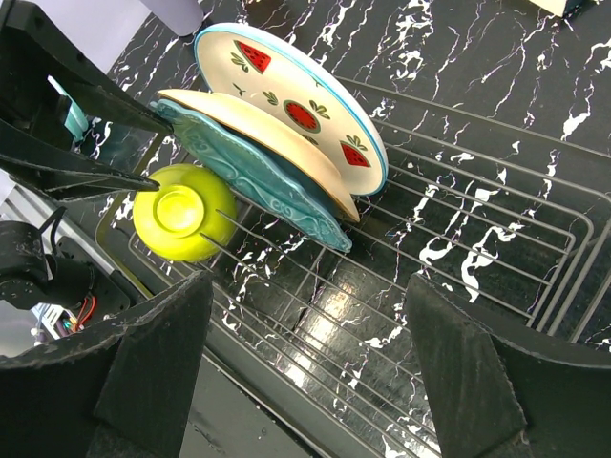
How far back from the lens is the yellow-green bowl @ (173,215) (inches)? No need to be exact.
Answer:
Maybe 14 in.
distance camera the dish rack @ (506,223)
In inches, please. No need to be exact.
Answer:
About 14 in.
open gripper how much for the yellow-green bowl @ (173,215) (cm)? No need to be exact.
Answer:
Just about 10 cm.
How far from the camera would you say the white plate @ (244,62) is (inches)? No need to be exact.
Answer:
Looks like 12 in.
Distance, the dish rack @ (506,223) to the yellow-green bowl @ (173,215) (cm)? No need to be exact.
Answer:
Roughly 32 cm.
